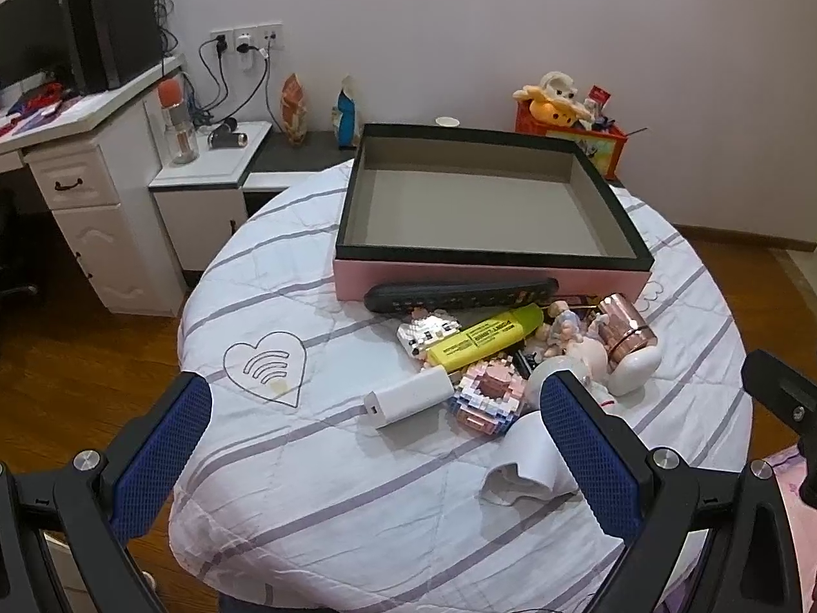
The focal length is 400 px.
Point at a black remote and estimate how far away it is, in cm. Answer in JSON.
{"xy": [460, 294], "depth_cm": 29.0}
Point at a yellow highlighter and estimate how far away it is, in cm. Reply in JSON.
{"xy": [485, 337], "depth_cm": 27.3}
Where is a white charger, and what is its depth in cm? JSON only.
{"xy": [408, 399], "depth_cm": 23.2}
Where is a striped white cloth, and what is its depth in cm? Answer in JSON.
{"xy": [318, 481], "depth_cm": 22.1}
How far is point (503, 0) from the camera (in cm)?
99.1
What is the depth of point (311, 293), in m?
0.340
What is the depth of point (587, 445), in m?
0.078
